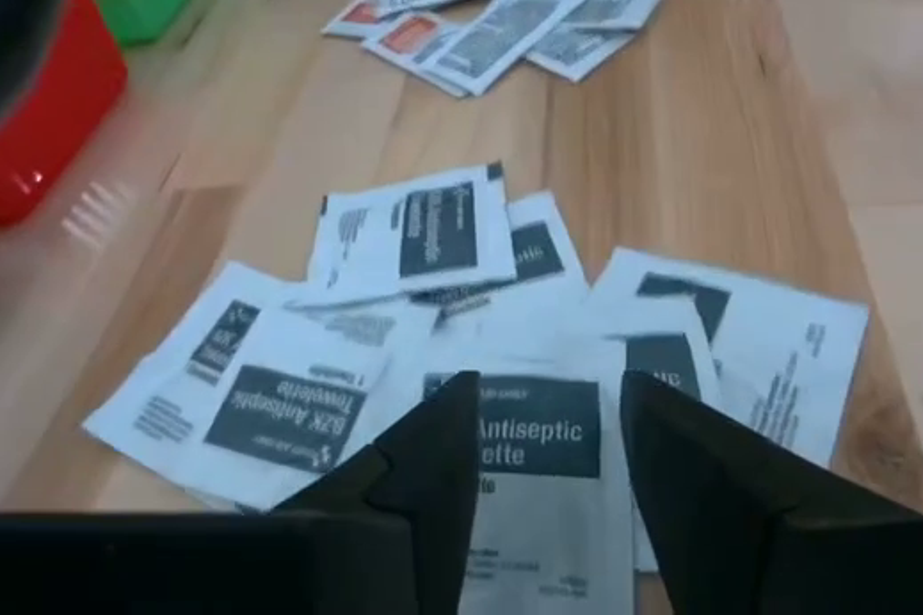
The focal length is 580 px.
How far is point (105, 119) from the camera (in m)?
0.24
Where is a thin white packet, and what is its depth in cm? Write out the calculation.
Location: (413, 235)
Opposite edges: (314, 249), (505, 220)
Apparent span = sqrt((505 - 314)^2 + (249 - 220)^2) = 193 px
True span ≈ 5.5 cm
Distance = focal length * true span / apparent span = 580 * 5.5 / 193 = 16.5 cm
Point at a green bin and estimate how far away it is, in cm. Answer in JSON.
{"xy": [139, 0], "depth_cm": 26.0}
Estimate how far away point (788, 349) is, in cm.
11.9
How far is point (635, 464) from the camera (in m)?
0.10
